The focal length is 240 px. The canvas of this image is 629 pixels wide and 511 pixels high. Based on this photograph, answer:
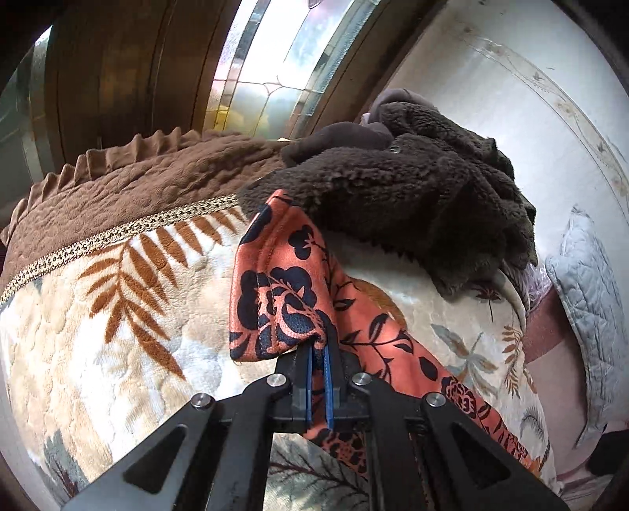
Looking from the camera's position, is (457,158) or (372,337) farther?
(457,158)

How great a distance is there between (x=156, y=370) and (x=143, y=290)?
4.9 cm

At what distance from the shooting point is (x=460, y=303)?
0.286 meters

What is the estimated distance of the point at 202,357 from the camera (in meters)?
0.122

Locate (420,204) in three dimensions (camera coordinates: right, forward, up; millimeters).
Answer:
(91, 184, 55)

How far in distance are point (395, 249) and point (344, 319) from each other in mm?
147

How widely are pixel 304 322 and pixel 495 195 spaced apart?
258 millimetres

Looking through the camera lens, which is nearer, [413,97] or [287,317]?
[287,317]

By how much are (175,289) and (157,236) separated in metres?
0.043

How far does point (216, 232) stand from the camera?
0.167 m

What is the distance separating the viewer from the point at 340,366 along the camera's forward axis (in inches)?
3.17

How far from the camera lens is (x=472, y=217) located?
0.218 metres

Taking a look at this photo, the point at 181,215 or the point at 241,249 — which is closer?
the point at 241,249

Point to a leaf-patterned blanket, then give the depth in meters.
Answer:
[118, 315], 0.106 meters

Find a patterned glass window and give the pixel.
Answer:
(267, 79)

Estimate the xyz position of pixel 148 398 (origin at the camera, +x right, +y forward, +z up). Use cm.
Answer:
(-8.9, 9.4, -7.0)

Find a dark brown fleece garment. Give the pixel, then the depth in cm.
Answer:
[413,204], 18.1 cm

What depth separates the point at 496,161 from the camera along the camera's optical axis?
9.97 inches

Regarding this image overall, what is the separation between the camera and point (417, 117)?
0.822ft

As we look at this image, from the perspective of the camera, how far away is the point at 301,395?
0.070 meters
